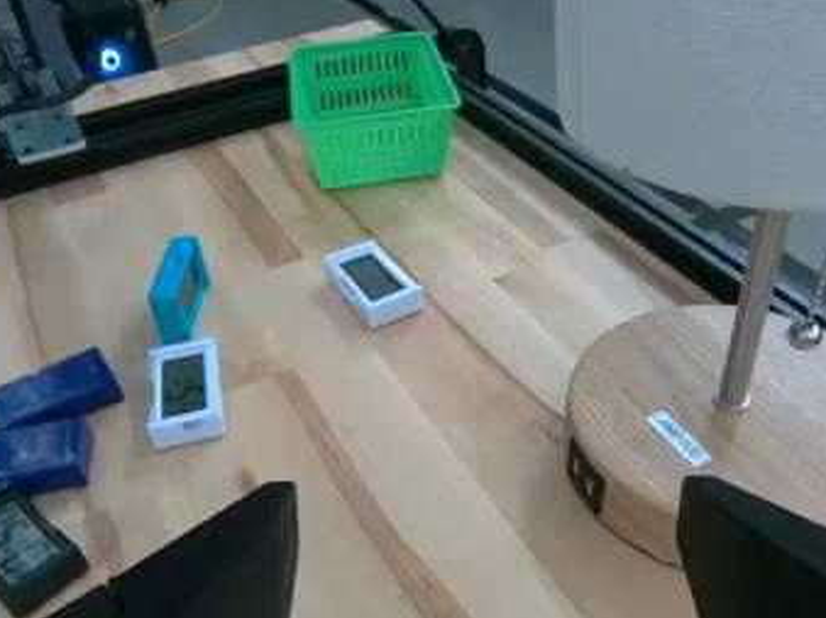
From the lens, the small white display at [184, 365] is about 0.415 m away.
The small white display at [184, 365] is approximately 0.035 m in width.
